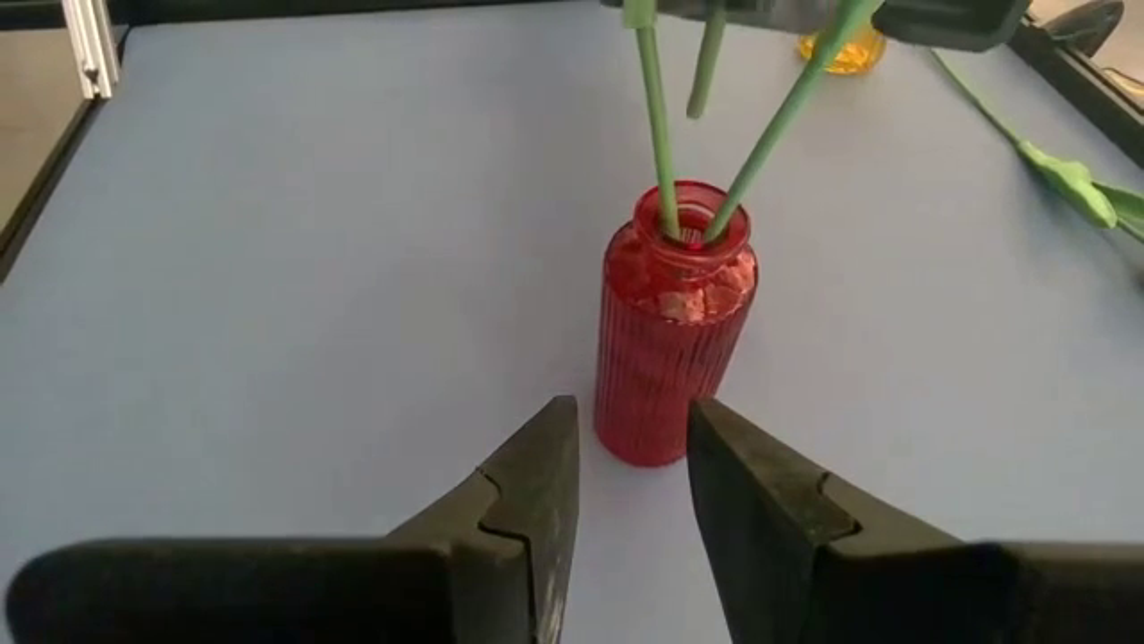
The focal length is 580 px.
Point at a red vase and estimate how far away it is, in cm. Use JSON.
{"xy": [676, 283], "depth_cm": 17.4}
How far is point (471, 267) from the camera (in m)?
0.332
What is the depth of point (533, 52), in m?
0.465
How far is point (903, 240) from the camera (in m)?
0.349
